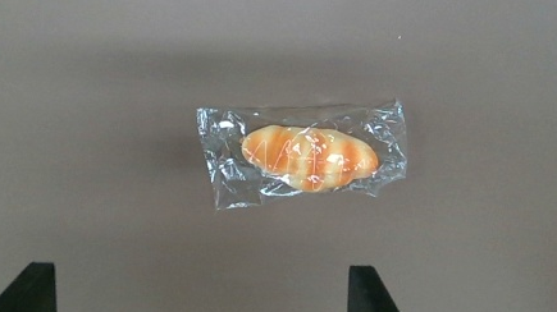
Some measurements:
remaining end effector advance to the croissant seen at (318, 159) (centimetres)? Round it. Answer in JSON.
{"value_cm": 30}
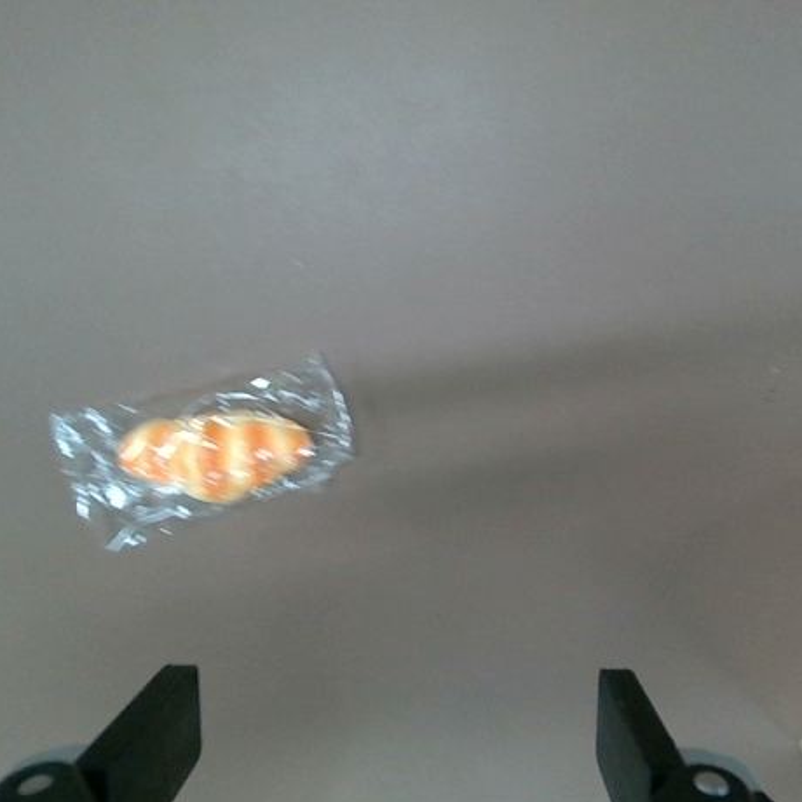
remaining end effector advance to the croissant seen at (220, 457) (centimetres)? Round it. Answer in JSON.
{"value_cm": 29}
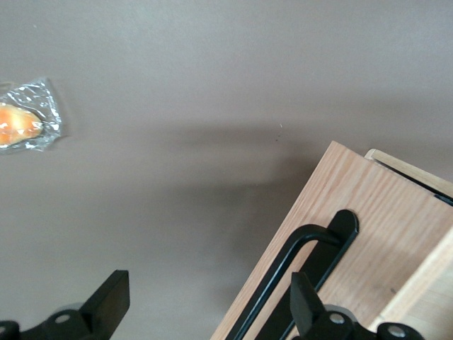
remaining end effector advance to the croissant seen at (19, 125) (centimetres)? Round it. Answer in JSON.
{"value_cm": 21}
